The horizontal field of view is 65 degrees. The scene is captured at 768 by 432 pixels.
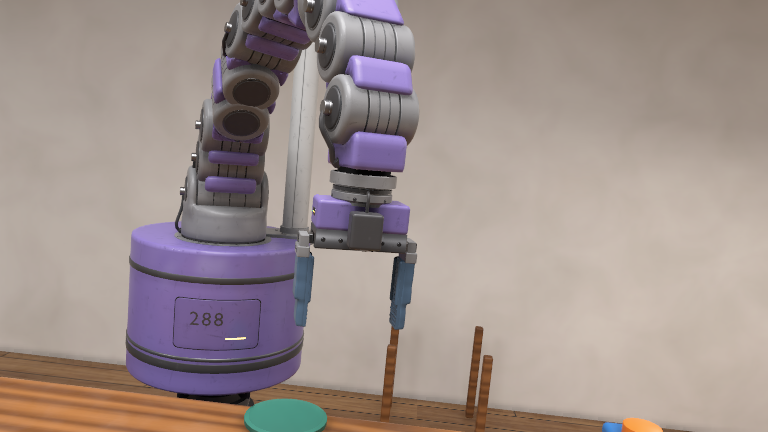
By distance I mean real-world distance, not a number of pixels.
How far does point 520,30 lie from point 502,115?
0.36 m

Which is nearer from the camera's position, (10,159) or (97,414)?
(97,414)

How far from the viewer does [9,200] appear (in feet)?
9.16

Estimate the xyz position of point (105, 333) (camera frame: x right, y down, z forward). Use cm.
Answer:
(-131.3, 55.4, 283.8)

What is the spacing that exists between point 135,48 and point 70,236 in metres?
0.92

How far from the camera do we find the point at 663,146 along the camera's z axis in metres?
2.57

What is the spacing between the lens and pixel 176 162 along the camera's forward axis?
8.917 feet

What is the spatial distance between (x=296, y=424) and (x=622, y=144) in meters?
2.15

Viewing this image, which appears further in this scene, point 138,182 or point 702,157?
point 138,182

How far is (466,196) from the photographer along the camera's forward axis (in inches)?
104.36

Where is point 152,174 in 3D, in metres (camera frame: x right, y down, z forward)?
(-1.050, -0.188, 2.732)

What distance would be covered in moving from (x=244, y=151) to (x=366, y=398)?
191.8cm

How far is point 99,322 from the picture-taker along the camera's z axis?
2.83m

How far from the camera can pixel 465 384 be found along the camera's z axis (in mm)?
2752

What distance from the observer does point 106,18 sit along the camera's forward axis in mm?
2662

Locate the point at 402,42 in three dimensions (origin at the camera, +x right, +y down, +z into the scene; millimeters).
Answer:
(19, -177, 615)

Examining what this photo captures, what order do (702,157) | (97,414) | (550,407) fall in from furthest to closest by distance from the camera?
(550,407) → (702,157) → (97,414)

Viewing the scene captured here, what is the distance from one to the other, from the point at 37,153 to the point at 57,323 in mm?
801

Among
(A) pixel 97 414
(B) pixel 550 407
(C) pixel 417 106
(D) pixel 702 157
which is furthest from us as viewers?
(B) pixel 550 407

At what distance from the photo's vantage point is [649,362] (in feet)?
8.81

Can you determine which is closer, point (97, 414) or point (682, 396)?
point (97, 414)

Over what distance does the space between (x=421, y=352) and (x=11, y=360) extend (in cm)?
189.6

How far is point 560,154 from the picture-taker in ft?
8.54
